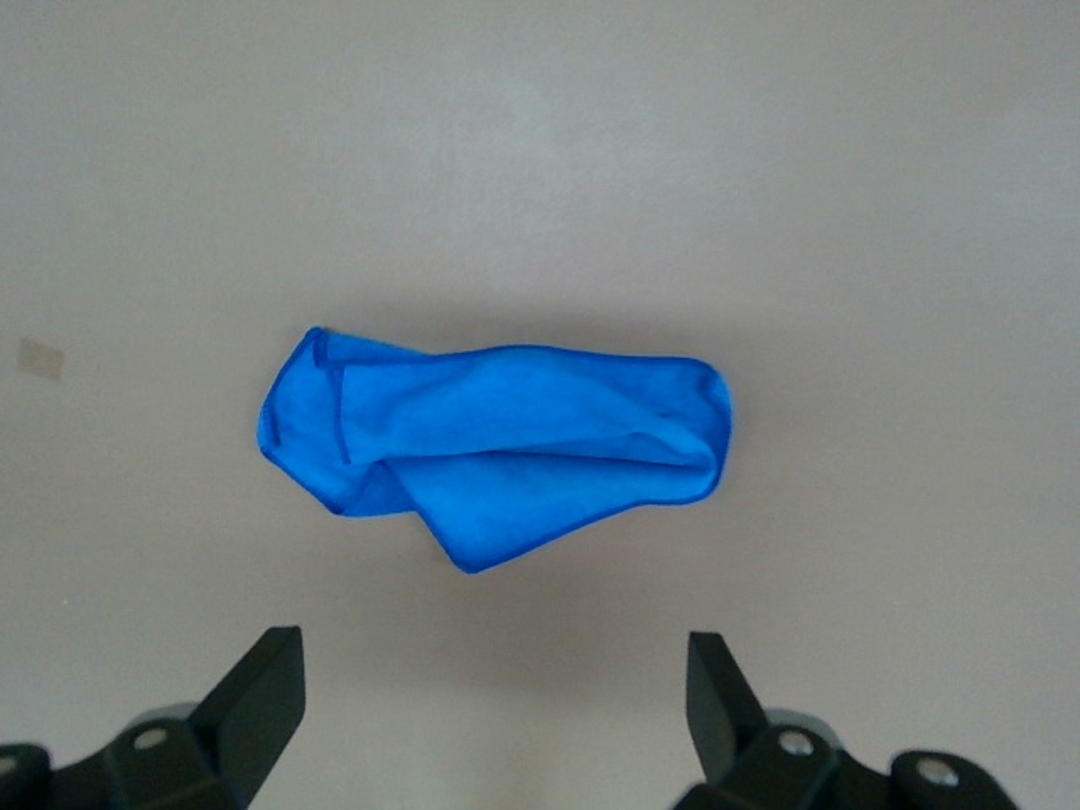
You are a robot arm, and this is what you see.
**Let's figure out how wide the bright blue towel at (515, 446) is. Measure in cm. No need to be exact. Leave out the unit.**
17

